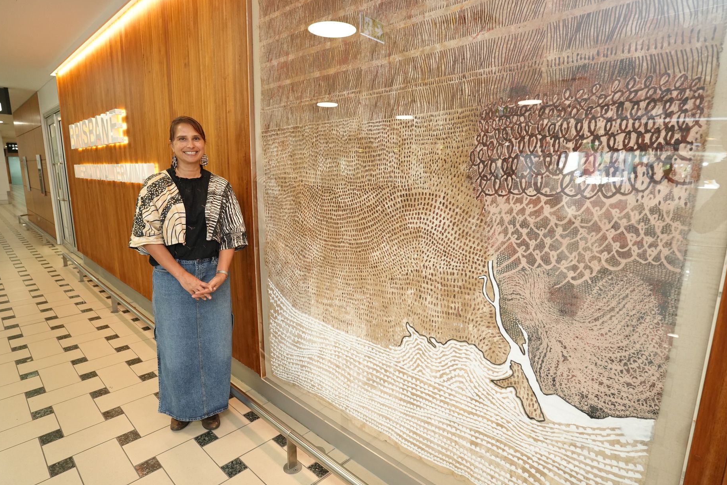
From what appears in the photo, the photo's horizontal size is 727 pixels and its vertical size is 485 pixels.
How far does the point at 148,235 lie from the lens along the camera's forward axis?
209 centimetres

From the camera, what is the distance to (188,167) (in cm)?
227

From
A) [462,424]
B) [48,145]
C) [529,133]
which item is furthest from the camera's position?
[48,145]

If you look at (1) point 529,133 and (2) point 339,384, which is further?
(2) point 339,384

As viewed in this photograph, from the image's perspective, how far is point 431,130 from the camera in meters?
1.53

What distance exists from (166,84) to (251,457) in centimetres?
323

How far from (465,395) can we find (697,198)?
1062mm

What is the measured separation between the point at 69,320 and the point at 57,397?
1.89 m

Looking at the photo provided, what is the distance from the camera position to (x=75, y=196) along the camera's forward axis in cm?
673

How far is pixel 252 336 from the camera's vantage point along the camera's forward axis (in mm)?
2907

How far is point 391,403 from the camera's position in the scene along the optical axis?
6.14ft

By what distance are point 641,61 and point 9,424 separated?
403cm

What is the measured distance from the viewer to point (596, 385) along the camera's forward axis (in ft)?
3.99

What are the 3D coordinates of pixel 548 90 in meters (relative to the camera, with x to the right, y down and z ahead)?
(0.62, -0.51, 1.23)

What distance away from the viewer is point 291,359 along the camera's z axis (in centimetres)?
248

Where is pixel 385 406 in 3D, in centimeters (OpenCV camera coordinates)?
(12, 86, 190)

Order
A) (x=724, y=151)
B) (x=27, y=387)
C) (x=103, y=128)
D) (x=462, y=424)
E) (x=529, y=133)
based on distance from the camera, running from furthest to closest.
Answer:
(x=103, y=128) > (x=27, y=387) > (x=462, y=424) > (x=529, y=133) > (x=724, y=151)

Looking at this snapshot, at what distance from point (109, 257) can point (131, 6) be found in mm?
3446

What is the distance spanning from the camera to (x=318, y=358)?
7.38 feet

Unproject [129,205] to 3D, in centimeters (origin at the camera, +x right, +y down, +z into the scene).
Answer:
(-287, -45, 446)

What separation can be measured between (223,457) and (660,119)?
2.73 meters

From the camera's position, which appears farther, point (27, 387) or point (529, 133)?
point (27, 387)

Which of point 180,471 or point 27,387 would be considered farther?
point 27,387
